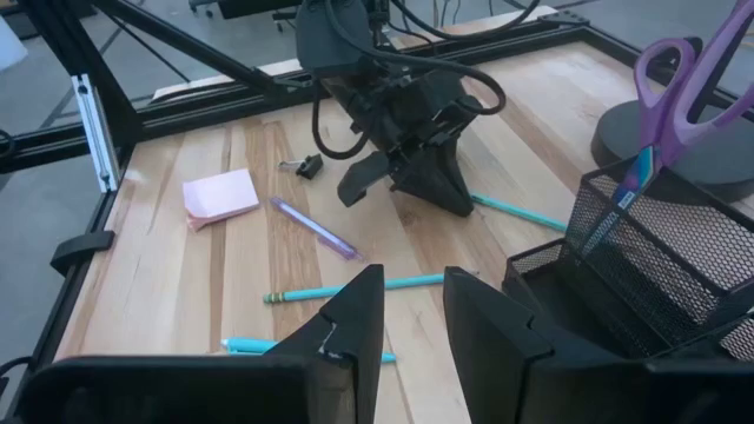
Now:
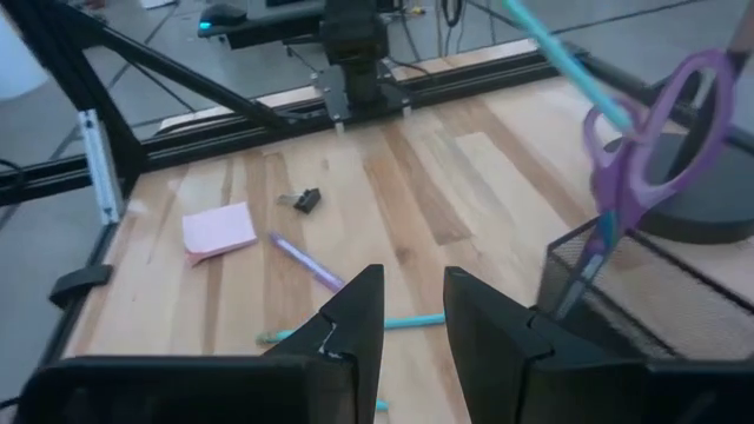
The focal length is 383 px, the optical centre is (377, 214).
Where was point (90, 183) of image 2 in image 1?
[85, 151]
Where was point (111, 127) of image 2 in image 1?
[105, 94]
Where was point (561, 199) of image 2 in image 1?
[562, 164]
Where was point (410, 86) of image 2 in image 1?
[410, 55]
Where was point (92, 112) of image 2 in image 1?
[85, 77]
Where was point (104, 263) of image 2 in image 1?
[105, 229]
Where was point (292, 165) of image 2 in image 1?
[293, 133]
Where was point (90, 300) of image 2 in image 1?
[93, 265]
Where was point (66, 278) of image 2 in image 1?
[67, 244]
